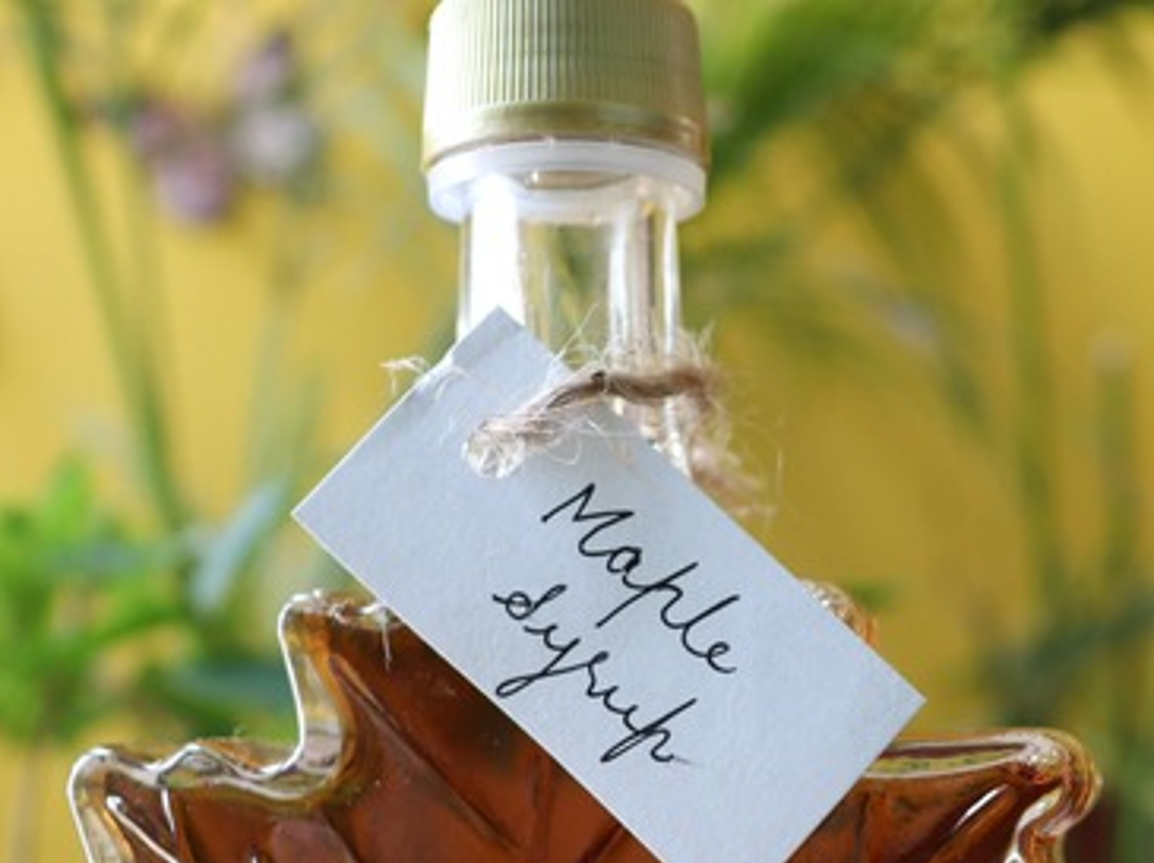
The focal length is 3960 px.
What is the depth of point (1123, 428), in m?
1.35
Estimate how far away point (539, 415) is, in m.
0.40
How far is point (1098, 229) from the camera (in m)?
1.36
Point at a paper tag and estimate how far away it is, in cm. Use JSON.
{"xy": [614, 618], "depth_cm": 39.4}
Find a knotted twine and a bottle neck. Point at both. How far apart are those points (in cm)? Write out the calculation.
Knotted twine: at (637, 393), depth ~ 39.7 cm
Bottle neck: at (577, 254), depth ~ 41.6 cm
Gap across the image ~ 1.8 cm
Depth gap = 41.6 - 39.7 = 1.9 cm
Straight-line distance = sqrt(gap across the image**2 + depth gap**2) = sqrt(1.8**2 + 1.9**2) = 2.6 cm
